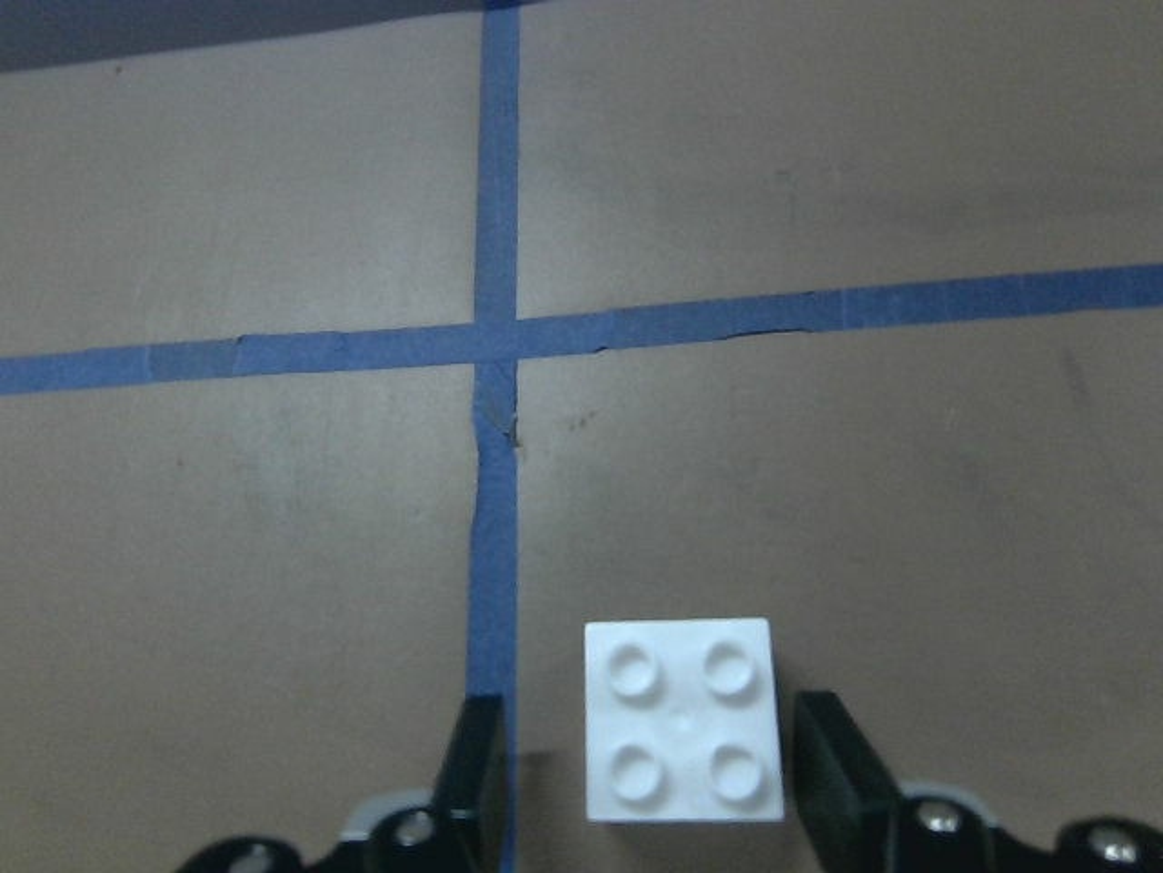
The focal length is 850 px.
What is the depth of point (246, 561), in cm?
18.0
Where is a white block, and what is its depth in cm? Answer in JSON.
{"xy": [680, 692], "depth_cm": 14.0}
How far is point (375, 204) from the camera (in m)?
0.208
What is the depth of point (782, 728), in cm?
15.4
